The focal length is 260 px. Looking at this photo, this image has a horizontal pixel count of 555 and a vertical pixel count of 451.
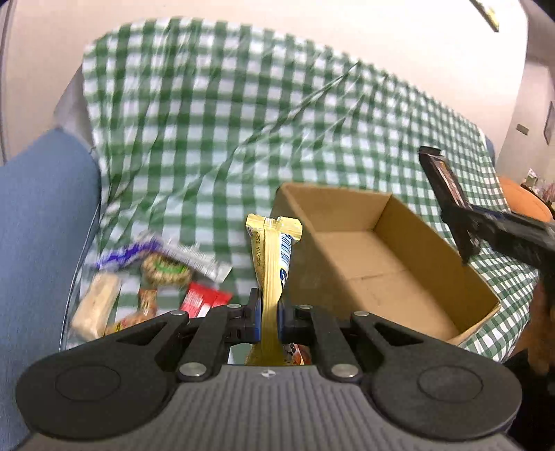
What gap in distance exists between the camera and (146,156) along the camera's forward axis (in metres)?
0.499

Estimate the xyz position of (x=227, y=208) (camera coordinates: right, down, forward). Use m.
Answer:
(-0.087, -0.047, 0.517)

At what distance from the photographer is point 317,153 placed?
0.635 m

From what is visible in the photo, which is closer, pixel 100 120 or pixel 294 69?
pixel 100 120

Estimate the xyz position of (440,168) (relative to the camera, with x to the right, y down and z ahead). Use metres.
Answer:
(0.147, -0.055, 0.183)

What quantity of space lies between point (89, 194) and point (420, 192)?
2.934ft

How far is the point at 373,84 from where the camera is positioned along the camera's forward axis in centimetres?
65.4

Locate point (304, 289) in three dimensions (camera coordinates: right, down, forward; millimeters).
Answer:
(46, 77, 338)

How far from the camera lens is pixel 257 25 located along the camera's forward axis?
591 mm

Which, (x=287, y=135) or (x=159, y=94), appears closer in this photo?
(x=159, y=94)

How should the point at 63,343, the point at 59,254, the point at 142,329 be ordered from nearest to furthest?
1. the point at 142,329
2. the point at 63,343
3. the point at 59,254

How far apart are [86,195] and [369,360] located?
1.440 ft

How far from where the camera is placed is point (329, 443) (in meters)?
0.035

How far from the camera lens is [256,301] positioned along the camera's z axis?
11.9cm

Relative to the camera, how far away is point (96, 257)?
0.349 m

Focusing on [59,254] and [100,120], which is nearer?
[59,254]

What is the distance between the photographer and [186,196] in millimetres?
486

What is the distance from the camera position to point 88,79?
343 mm

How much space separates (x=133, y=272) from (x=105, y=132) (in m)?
0.274

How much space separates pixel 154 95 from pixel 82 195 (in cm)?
27.5

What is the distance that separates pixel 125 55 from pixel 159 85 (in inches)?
4.56

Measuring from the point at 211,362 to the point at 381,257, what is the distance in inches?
19.79

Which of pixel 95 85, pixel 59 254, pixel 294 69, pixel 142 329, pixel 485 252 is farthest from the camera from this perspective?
pixel 485 252
